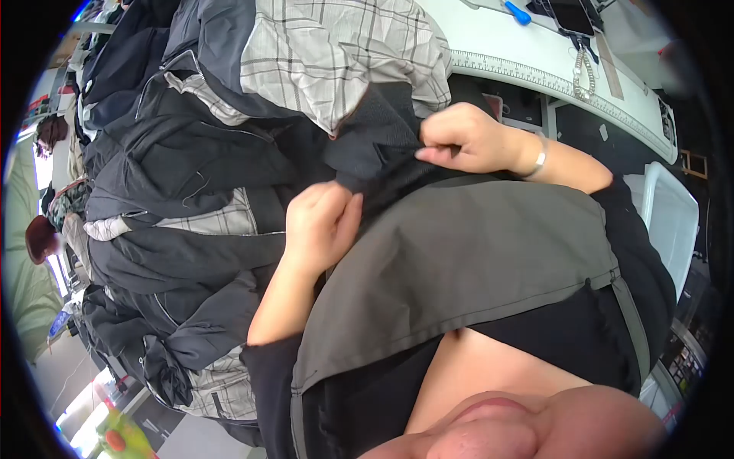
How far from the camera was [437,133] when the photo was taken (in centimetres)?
20.2

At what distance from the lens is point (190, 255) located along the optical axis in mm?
295

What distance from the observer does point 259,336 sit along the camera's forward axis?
28.9cm

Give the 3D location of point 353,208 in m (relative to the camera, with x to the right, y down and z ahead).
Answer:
(-0.012, -0.029, 0.242)

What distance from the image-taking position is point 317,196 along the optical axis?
226mm

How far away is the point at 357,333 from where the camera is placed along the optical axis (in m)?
0.164

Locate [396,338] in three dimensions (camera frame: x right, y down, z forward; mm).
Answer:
(24, 78, 165)

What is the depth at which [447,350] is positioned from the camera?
17.6 cm

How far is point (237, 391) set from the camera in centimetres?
36.1

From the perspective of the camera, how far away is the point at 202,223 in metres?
0.321

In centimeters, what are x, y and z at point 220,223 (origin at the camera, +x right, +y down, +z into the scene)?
(-24.2, -2.0, 34.0)

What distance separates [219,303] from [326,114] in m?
0.333

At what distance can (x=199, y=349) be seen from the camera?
0.954 ft
